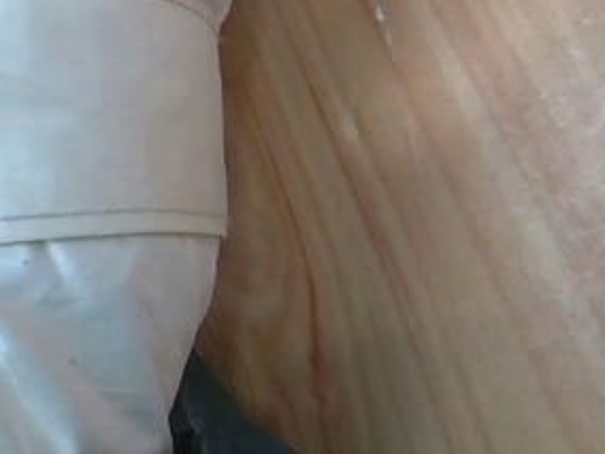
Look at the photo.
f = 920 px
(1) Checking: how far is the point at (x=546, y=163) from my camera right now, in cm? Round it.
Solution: 12
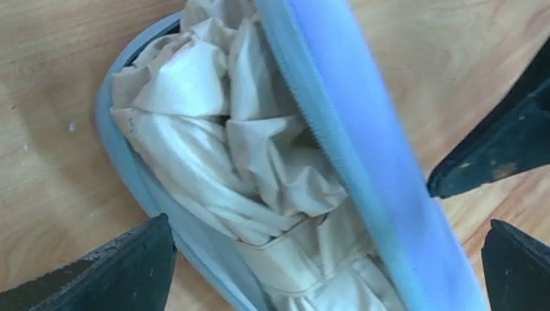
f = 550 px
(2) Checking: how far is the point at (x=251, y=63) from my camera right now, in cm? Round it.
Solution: 16
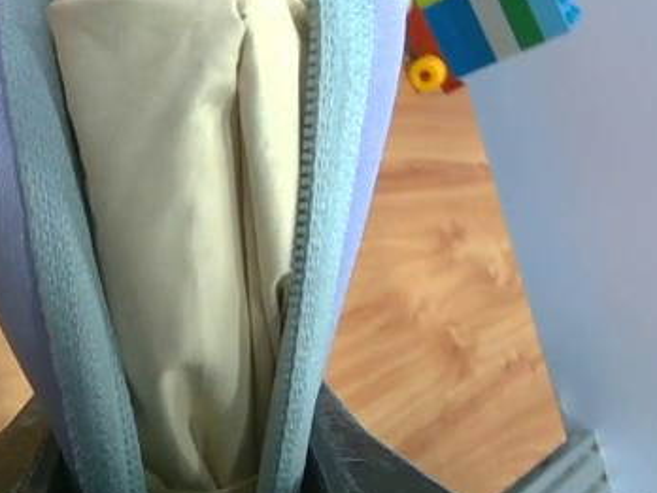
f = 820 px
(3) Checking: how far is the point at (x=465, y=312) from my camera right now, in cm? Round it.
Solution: 67
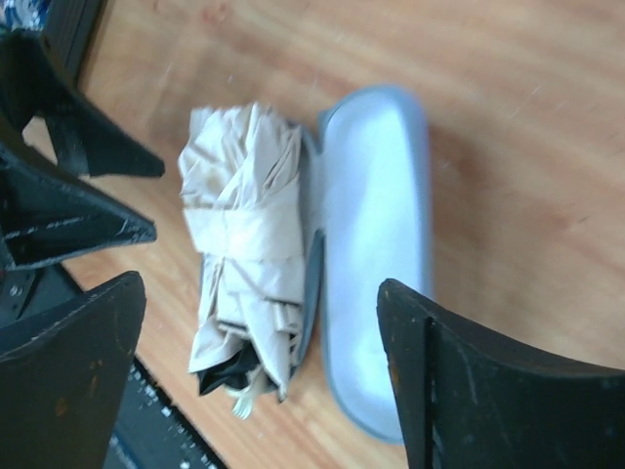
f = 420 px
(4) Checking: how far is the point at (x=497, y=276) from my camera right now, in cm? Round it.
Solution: 23
